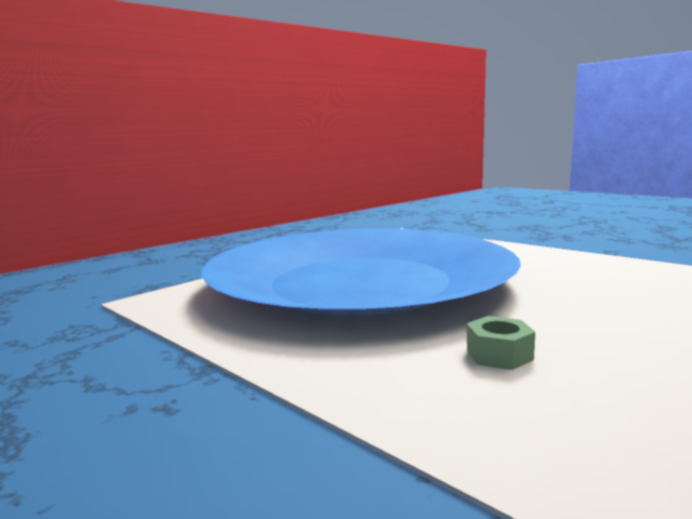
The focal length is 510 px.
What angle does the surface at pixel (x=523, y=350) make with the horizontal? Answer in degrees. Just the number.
90
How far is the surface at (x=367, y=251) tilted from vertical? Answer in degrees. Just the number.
72
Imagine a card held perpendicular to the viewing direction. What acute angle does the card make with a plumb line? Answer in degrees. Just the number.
14
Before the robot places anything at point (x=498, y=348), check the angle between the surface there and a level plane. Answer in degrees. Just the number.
90
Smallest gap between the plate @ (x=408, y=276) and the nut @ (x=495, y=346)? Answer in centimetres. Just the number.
2.2
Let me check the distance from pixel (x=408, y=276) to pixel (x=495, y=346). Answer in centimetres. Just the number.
17.1
